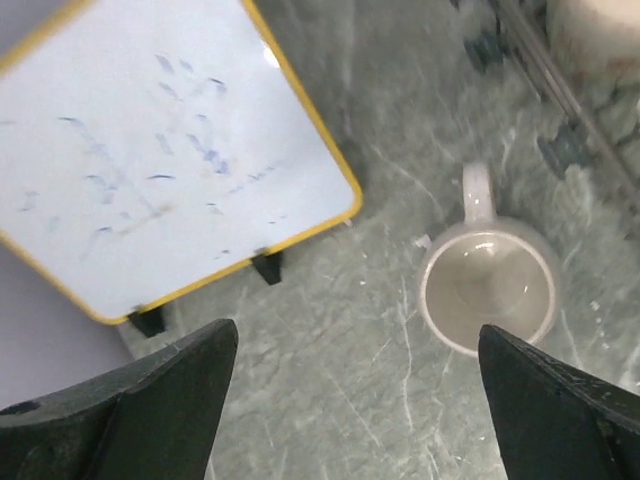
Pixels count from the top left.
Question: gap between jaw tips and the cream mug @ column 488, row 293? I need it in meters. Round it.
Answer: 0.22 m.

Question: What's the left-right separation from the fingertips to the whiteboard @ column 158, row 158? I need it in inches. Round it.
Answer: Left 6 in.

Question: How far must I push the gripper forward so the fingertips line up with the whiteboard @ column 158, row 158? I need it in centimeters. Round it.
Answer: 20 cm.

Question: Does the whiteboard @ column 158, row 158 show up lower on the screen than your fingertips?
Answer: No.

